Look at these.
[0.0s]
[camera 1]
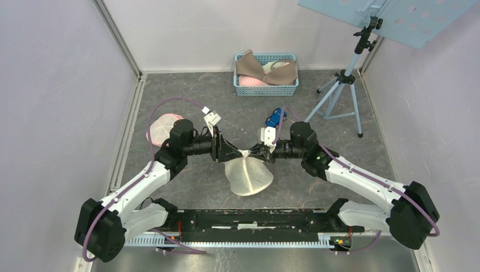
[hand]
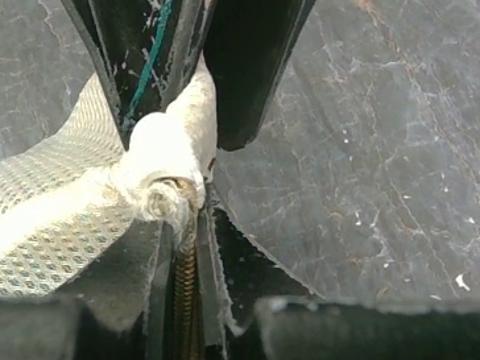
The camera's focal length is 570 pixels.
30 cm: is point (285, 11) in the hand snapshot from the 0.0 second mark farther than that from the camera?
no
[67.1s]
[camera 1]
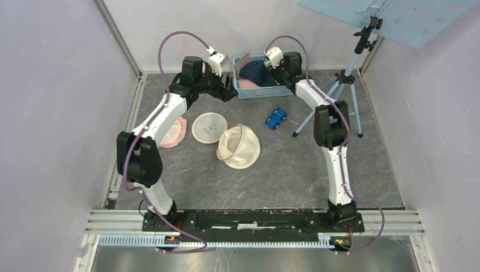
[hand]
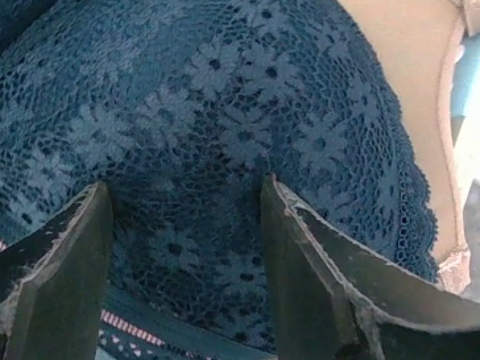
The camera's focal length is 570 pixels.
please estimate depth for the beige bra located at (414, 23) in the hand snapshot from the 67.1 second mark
20.0 cm
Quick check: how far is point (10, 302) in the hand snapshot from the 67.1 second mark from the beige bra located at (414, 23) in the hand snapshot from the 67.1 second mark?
17.2 cm
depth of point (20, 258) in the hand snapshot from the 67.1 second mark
9.2 cm
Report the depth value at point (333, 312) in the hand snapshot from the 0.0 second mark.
3.5 cm
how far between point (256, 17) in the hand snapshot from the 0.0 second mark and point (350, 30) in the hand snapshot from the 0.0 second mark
30.3 cm
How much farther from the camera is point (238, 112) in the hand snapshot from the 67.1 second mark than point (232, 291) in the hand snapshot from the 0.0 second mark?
6.1 cm
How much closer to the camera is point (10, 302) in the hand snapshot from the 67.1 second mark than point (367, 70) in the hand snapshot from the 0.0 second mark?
37.0 cm
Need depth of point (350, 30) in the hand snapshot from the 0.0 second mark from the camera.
45.6 cm
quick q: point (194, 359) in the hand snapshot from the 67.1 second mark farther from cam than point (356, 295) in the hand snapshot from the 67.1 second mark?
yes
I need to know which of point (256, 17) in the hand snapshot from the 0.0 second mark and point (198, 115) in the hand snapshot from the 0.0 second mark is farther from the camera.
point (256, 17) in the hand snapshot from the 0.0 second mark
